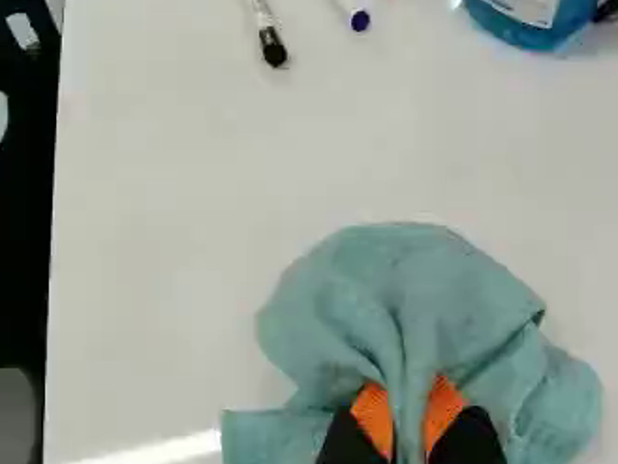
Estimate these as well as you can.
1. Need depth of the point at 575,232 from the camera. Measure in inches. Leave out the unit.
10.2
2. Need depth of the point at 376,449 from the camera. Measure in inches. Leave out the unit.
4.9
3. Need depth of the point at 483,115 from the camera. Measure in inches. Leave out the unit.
12.7
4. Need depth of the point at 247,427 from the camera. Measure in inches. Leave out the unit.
6.7
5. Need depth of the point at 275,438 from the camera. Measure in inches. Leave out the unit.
6.5
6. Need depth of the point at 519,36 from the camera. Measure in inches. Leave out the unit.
13.5
